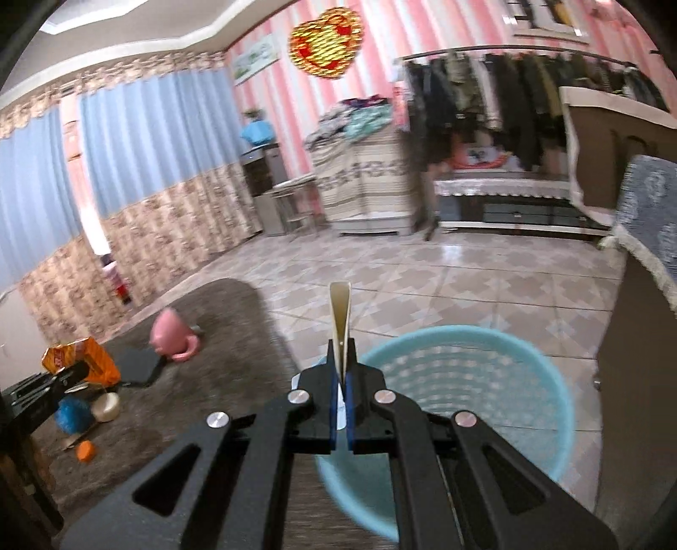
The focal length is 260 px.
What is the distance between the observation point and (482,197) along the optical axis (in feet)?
5.107

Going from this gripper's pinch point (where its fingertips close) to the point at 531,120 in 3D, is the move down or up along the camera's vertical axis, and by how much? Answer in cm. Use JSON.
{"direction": "up", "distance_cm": 95.3}

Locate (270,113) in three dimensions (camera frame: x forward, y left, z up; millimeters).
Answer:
(2448, 783, 1860)

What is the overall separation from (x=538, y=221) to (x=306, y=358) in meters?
1.711

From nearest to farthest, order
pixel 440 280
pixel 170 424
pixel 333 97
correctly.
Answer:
pixel 170 424
pixel 440 280
pixel 333 97

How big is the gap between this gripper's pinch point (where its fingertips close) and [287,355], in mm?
277

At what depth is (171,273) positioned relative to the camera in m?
2.288

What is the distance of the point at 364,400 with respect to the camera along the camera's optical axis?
8.1cm

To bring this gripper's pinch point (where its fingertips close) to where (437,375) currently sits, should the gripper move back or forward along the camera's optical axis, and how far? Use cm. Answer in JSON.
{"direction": "forward", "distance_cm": 19.3}

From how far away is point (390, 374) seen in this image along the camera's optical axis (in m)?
0.306

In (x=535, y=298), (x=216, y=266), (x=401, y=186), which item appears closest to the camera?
(x=535, y=298)

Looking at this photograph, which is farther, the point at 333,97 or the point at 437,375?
the point at 333,97

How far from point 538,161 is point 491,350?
1.609 metres

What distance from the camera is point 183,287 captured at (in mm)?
2223

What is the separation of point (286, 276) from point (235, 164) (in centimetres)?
178.5

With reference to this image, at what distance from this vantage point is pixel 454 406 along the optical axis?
13.40 inches

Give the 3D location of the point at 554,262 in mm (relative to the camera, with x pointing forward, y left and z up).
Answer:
(1129, -1239, 87)

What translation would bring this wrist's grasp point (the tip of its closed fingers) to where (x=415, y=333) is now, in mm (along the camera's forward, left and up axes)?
(174, -91, -30)

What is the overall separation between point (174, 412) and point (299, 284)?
140.5 centimetres

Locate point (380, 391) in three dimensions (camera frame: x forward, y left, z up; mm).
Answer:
(82, -14, -38)

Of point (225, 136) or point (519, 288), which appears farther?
point (225, 136)

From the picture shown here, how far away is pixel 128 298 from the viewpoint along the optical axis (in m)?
1.997

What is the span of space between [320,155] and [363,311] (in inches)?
53.26

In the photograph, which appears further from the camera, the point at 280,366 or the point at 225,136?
the point at 225,136

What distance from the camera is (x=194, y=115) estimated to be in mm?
2131

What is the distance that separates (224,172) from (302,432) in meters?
3.098

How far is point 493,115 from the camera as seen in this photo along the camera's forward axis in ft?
3.679
